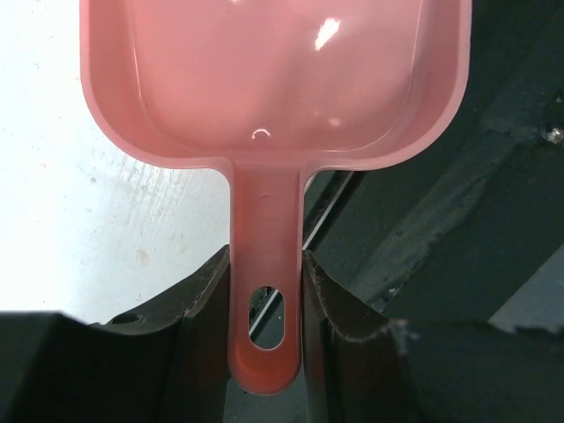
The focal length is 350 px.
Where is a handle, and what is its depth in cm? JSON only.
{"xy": [267, 194], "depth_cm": 11.6}
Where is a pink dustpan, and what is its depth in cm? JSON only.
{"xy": [270, 92], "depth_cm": 14.6}
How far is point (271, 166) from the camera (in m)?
0.115
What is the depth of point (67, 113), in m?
0.174
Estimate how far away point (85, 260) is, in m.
0.211
